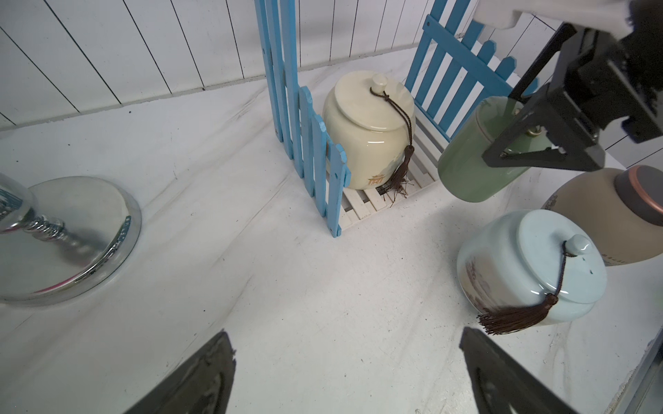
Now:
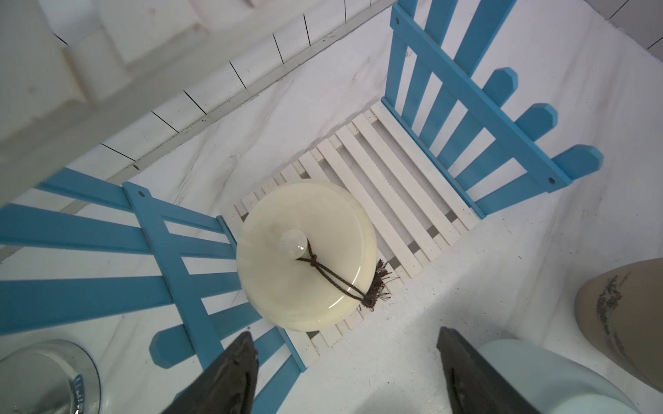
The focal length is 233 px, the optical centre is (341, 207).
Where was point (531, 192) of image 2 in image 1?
hidden
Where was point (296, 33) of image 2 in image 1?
[344, 44]
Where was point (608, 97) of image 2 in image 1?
hidden
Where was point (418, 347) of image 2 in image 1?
[425, 239]
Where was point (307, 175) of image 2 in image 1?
hidden
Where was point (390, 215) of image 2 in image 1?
hidden
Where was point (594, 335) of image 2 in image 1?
hidden
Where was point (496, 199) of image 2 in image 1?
hidden
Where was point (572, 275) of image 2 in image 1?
hidden
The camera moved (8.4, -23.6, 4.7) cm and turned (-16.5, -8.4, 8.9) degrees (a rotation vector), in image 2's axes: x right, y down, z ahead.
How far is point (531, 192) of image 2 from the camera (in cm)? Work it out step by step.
In image 1: hidden, so can't triangulate
Depth ≈ 20.9 cm
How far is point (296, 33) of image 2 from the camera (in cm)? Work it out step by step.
In image 1: (344, 44)
Lens distortion: small, but non-square pixels can throw off triangulation
Depth ≈ 36.2 cm
